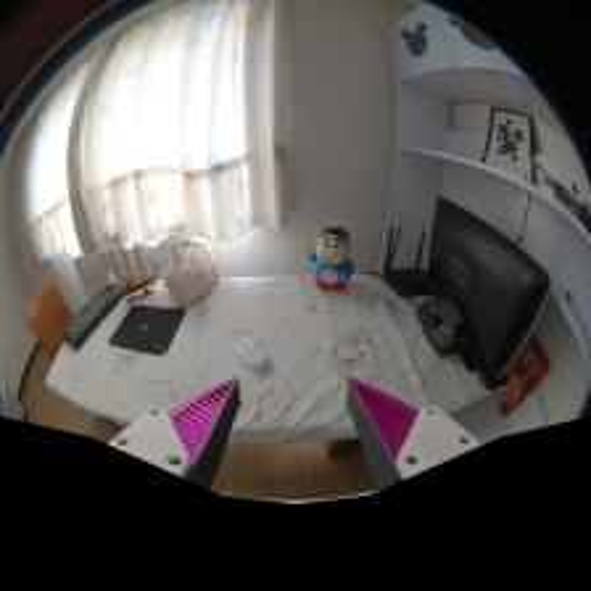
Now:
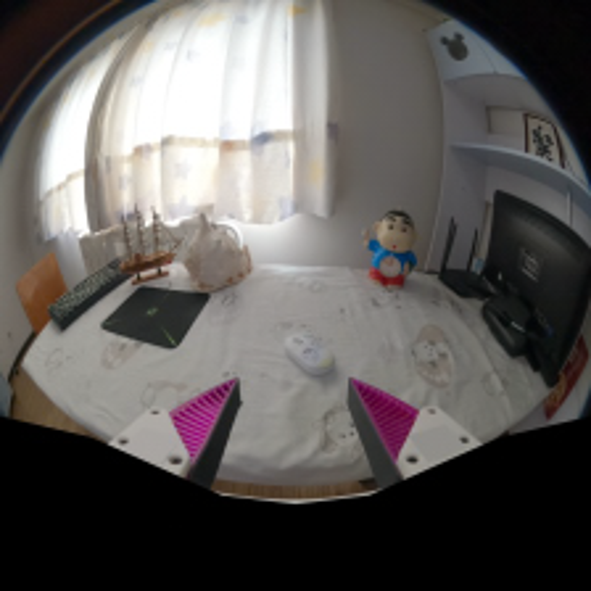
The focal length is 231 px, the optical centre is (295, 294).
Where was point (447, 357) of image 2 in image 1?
[366, 355]
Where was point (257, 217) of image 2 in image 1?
[220, 236]
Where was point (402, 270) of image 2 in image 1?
[339, 278]
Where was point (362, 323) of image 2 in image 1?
[298, 327]
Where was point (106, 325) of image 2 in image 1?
[113, 341]
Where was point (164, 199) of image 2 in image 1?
[143, 224]
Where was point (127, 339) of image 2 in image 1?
[130, 350]
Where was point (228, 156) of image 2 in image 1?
[191, 185]
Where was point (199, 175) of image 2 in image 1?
[170, 199]
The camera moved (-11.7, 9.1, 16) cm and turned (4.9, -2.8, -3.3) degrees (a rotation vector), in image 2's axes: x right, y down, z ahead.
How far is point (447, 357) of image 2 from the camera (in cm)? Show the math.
Match in image 1: (366, 355)
Lens distortion: too large to triangulate
Estimated depth ≈ 40.1 cm
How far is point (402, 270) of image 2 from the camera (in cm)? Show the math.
Match in image 1: (339, 278)
Lens distortion: too large to triangulate
Estimated depth ≈ 60.7 cm
